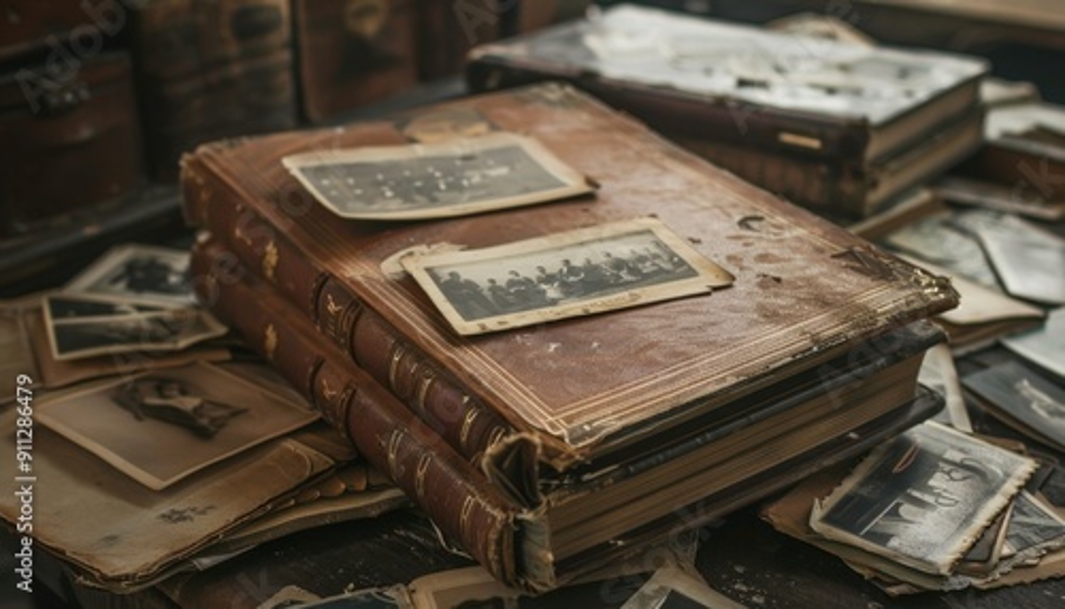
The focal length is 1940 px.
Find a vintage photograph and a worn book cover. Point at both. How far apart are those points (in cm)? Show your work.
Vintage photograph: pixel (563, 277), depth ≈ 81.0 cm
Worn book cover: pixel (586, 360), depth ≈ 75.3 cm
Gap across the image ≈ 3.4 cm
Depth gap = 81.0 - 75.3 = 5.7 cm
Straight-line distance = √(gap across the image² + depth gap²) = √(3.4² + 5.7²) = 6.6 cm
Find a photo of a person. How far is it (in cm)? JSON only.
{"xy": [171, 420], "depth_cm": 84.3}
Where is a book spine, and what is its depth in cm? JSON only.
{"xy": [678, 107], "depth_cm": 104.1}
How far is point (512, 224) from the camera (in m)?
0.864
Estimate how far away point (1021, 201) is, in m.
1.095
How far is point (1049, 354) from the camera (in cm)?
91.2
